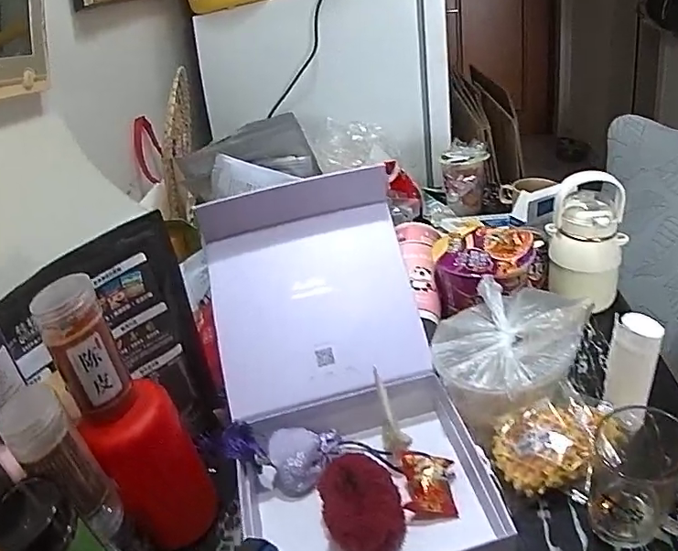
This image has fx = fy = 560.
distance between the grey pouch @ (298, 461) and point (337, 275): 21.2 centimeters
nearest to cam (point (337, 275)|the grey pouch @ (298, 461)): The grey pouch @ (298, 461)
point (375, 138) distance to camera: 91.5 centimeters
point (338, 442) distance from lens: 57.4 centimeters
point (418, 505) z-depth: 47.7 centimeters
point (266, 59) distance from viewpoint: 110.0 centimeters
